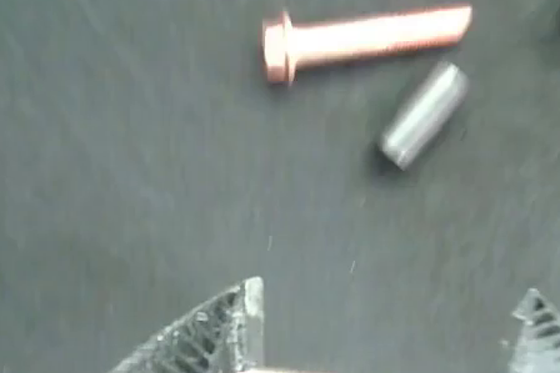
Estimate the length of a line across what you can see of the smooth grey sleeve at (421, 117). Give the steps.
Physical size ≈ 4.5 cm
Endpoints: (388, 160), (460, 69)
Apparent size = √((460 - 388)² + (160 - 69)²) = 116 px
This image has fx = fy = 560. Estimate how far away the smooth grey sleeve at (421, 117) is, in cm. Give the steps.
Distance = focal length · physical size / apparent size = 560 · 4.5 / 116 = 21.7 cm
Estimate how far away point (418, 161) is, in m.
0.221
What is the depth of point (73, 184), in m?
0.220
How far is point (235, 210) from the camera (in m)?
0.222
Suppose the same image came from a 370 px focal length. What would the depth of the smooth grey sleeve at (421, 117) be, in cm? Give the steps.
Distance = focal length · physical size / apparent size = 370 · 4.5 / 116 = 14.4 cm
